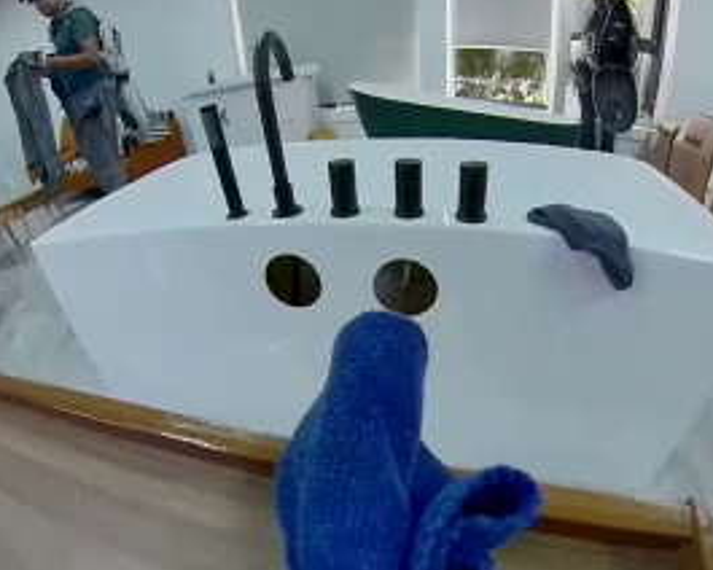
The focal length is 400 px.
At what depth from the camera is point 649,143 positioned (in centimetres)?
262.4

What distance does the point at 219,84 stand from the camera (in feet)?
10.18

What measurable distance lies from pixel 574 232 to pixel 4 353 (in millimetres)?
2210

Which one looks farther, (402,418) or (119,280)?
(119,280)

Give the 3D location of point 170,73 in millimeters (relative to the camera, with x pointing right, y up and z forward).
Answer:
(-1601, 1922, 3468)

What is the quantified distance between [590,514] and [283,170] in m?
0.66

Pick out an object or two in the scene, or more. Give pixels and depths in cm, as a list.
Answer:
- blue cloth [372,498]: 8.6 cm

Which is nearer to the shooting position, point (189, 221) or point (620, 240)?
point (620, 240)

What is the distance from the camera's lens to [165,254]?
77.7 cm

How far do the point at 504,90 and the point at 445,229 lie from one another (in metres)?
3.15

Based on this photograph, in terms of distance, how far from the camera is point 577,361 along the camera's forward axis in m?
0.64

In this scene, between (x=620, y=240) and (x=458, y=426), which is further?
(x=458, y=426)

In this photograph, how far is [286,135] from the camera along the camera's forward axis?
318.7 centimetres

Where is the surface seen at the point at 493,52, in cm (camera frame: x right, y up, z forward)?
(102.1, 185.3, 306.5)

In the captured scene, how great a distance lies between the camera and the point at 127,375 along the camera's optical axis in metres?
1.00

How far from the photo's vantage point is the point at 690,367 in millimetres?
574

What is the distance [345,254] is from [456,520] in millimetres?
613

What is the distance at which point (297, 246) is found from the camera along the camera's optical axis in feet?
2.30
